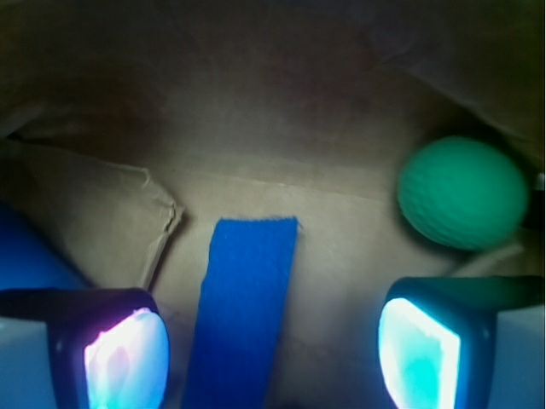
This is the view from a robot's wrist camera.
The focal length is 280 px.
Give the pixel coordinates of a green ball. Format: JSON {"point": [461, 192]}
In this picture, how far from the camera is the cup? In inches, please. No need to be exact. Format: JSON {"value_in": null}
